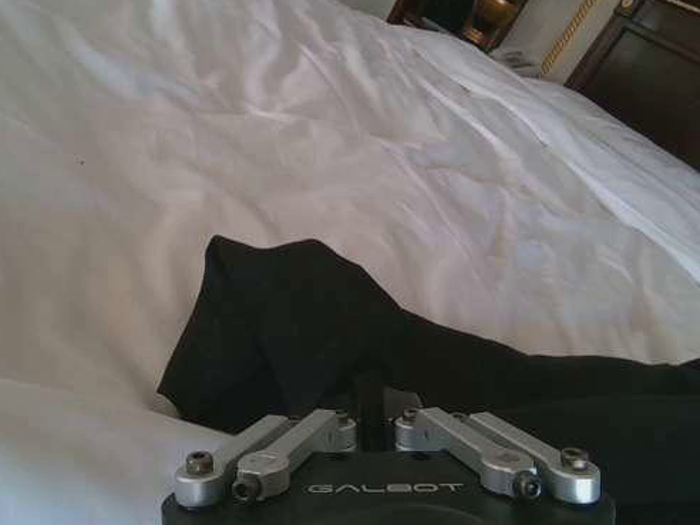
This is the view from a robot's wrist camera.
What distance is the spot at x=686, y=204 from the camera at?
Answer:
105.9 cm
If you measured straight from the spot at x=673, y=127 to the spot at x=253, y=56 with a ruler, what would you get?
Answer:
190.4 cm
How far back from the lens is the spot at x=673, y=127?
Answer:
206.3 cm
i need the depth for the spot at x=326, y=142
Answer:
53.2 cm
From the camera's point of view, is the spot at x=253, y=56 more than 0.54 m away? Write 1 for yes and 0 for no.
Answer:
1
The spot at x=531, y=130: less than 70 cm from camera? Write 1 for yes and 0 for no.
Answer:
0
